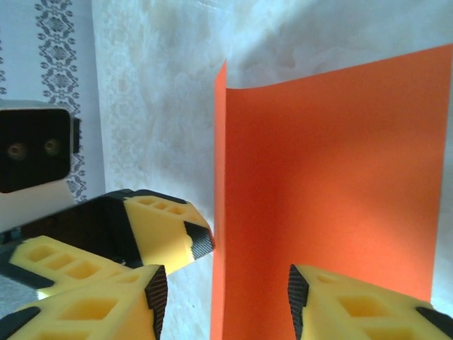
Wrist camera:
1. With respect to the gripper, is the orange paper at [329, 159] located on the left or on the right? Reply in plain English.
To grasp the orange paper, the jaws have to slide right.
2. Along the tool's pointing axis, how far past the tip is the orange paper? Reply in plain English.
Along the tool axis, the orange paper sits beyond the tool tip by 47 millimetres.
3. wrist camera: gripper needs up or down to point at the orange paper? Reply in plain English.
Going by the hand-eye camera, the hand must shift toward the orange paper up.
